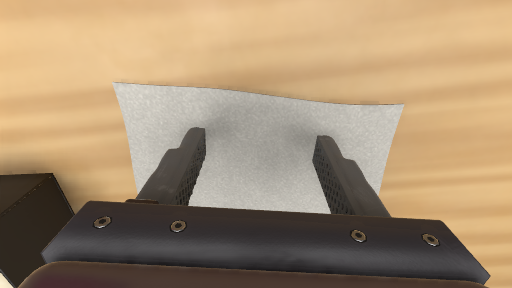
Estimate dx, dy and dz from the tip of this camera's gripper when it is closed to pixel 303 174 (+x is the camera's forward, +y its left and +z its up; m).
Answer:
(0.036, -0.035, -0.024)

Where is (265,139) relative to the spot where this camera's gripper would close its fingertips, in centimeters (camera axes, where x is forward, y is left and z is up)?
(2.1, -0.4, 0.4)

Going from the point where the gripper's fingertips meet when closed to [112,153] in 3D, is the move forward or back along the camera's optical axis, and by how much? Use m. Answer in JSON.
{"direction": "forward", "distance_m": 0.030}

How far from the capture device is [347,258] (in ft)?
0.208

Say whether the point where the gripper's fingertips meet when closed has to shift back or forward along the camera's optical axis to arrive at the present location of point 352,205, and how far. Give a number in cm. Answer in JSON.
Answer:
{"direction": "back", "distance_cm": 6.2}

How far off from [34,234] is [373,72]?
267mm

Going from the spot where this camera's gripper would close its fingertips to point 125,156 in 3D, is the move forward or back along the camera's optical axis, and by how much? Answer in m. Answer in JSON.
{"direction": "forward", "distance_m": 0.031}

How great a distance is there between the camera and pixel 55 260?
60mm

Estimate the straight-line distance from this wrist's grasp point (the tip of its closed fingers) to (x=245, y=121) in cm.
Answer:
2.4

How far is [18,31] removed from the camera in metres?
0.153

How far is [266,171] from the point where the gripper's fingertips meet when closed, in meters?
0.042

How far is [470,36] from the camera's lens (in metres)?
0.152

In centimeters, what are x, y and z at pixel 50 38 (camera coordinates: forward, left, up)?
(15.5, 12.8, 6.5)

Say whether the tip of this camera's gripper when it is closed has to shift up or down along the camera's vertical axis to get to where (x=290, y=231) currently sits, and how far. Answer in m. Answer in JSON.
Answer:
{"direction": "down", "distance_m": 0.024}

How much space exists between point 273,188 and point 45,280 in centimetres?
16.6

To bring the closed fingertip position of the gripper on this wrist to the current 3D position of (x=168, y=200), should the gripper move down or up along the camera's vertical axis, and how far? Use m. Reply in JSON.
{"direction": "down", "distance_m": 0.021}

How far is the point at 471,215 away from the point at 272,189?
0.179 meters

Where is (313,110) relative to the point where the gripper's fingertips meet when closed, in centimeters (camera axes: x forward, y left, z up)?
(1.0, -3.7, 2.4)

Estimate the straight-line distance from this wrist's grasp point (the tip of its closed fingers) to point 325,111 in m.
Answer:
0.052

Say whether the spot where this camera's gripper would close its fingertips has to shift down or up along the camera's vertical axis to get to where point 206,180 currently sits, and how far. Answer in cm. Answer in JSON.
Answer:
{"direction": "down", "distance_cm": 2.9}
